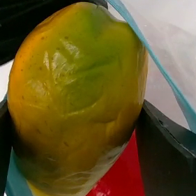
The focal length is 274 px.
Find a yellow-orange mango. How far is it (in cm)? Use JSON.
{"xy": [75, 93], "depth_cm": 10.3}
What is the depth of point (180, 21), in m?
0.306
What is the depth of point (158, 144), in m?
0.103
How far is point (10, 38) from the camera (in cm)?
13.9
